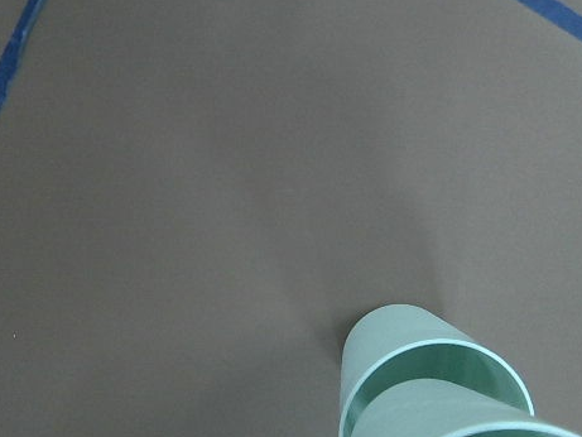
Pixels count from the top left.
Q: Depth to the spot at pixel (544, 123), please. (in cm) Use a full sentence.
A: The estimated depth of the spot at pixel (544, 123) from the camera is 28.0 cm.
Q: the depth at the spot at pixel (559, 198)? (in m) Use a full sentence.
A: From where the picture was taken, the spot at pixel (559, 198) is about 0.286 m away.
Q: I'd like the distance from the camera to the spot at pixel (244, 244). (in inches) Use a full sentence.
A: In camera coordinates, the spot at pixel (244, 244) has a depth of 11.3 in.
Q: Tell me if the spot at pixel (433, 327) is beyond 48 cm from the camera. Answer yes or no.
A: No
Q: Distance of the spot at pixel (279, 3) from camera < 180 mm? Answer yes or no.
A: No
